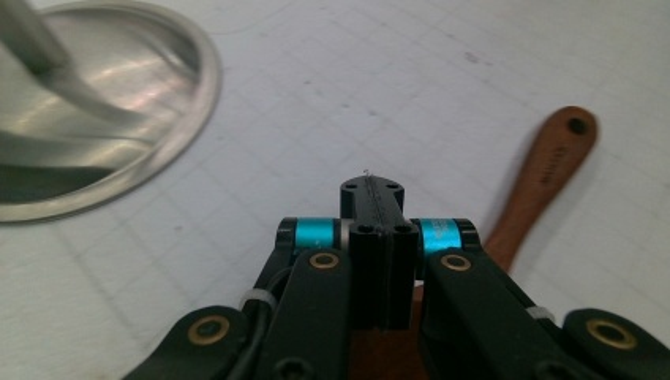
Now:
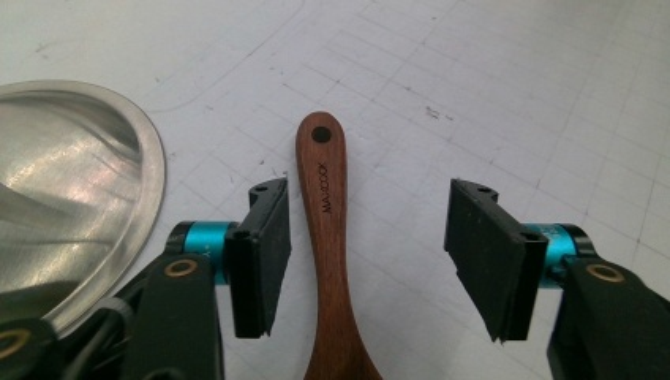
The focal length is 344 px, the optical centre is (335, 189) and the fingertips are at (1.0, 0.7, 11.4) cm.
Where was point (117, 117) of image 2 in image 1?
[180, 34]
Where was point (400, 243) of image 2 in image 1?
[431, 160]
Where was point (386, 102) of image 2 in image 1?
[428, 45]
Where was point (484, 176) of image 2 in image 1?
[517, 115]
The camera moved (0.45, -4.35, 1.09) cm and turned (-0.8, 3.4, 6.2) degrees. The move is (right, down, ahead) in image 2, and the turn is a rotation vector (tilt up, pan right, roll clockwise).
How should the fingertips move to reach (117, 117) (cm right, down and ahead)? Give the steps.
Match in image 1: (180, 34)
Lens distortion: small
Corrected for the turn = (180, 34) rotated by (0.8, -3.4, -6.2) degrees = (137, 43)
Disparity in y = 43 − 117 = -74 px
Pixels from centre = 43 − 189 = -146 px
Depth = (focal length × move down − pixels from centre × move ahead) ÷ disparity = (344 × (-4.35) − (-146) × 1.09) ÷ (-74) = (-1496.4 − (-159.14)) ÷ (-74) = -1337.26 ÷ (-74) = 18.1 cm
Right of the camera = (x − centre x) × depth ÷ focal length = (117 − 335) × 18.1 ÷ 344 = -11.5 cm
Down from the camera = (y − centre y) × depth ÷ focal length = (117 − 189) × 18.1 ÷ 344 = -3.8 cm
From the fingertips = (right, down, depth) − fingertips = (-11.5, -3.8, 18.1) − (1.0, 0.7, 11.4) = (-12.5, -4.5, 6.7) cm
Would the fingertips close on that exact spot? no
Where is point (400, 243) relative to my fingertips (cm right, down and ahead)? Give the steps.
Match in image 1: (431, 160)
Lens distortion: small
Corrected for the turn = (431, 160) rotated by (0.8, -3.4, -6.2) degrees = (406, 147)
Disparity in y = 147 − 243 = -96 px
Pixels from centre = 147 − 189 = -42 px
Depth = (focal length × move down − pixels from centre × move ahead) ÷ disparity = (344 × (-4.35) − (-42) × 1.09) ÷ (-96) = (-1496.4 − (-45.78)) ÷ (-96) = -1450.62 ÷ (-96) = 15.1 cm
Right of the camera = (x − centre x) × depth ÷ focal length = (400 − 335) × 15.1 ÷ 344 = 2.9 cm
Down from the camera = (y − centre y) × depth ÷ focal length = (243 − 189) × 15.1 ÷ 344 = 2.4 cm
From the fingertips = (right, down, depth) − fingertips = (2.9, 2.4, 15.1) − (1.0, 0.7, 11.4) = (1.9, 1.7, 3.7) cm
Would the fingertips close on that exact spot? no
